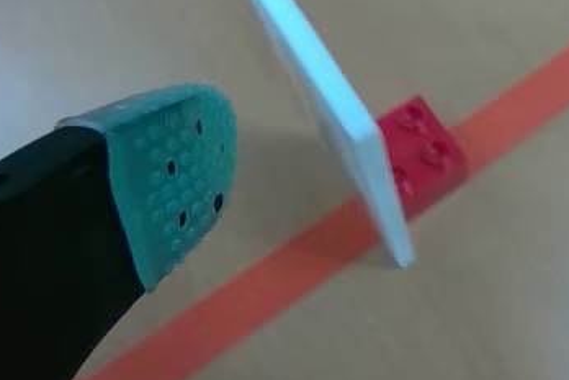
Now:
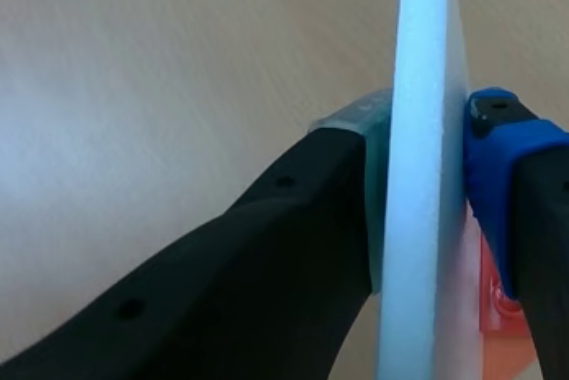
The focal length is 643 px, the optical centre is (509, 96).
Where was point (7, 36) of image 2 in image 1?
out of view
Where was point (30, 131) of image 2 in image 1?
out of view
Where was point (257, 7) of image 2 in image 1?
out of view
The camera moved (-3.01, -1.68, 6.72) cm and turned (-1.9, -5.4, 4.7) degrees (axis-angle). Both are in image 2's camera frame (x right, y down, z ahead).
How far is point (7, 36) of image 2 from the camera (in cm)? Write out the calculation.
In image 1: out of view, so can't triangulate
Depth ~ 22.9 cm
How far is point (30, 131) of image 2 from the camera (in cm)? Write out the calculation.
In image 1: out of view, so can't triangulate
Depth ~ 21.2 cm
